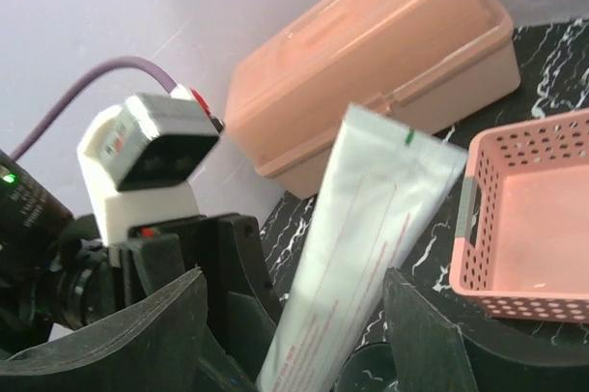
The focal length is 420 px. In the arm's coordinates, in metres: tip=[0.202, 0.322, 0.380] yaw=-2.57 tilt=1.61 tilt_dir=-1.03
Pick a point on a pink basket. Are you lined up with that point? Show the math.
Pink basket: pixel (586, 221)
Where the gripper would land if lowered vertically: (317, 301)
Offset right in the picture: about 0.129 m
Offset up in the picture: about 0.213 m
Picture right, in the arm's axes = (cos(yaw), sin(yaw)) = (cos(-2.57), sin(-2.57)) = (-0.841, -0.541)
Picture up, in the arm's axes = (-sin(yaw), cos(yaw)) = (0.541, -0.841)
Move = offset right * picture right + offset up * picture up = 0.129 * (-0.841, -0.541) + 0.213 * (0.541, -0.841) = (0.007, -0.249) m
Goal = tip + move = (0.202, 0.322) + (0.007, -0.249) = (0.209, 0.073) m
Length of the move = sqrt(0.007^2 + (-0.249)^2) = 0.249 m
Lined up (within 0.02 m)? 0.249 >= 0.02, so no
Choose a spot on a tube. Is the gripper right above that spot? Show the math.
Tube: pixel (355, 268)
Where the gripper would land if lowered vertically: (317, 301)
Offset right in the picture: about 0.019 m
Offset up in the picture: about 0.007 m
Picture right, in the arm's axes = (cos(yaw), sin(yaw)) = (cos(-2.57), sin(-2.57)) = (-0.841, -0.541)
Picture up, in the arm's axes = (-sin(yaw), cos(yaw)) = (0.541, -0.841)
Move = offset right * picture right + offset up * picture up = 0.019 * (-0.841, -0.541) + 0.007 * (0.541, -0.841) = (-0.012, -0.016) m
Goal = tip + move = (0.202, 0.322) + (-0.012, -0.016) = (0.190, 0.306) m
Length of the move = sqrt((-0.012)^2 + (-0.016)^2) = 0.02000 m
Lined up (within 0.02 m)? 0.02000 >= 0.02, so no
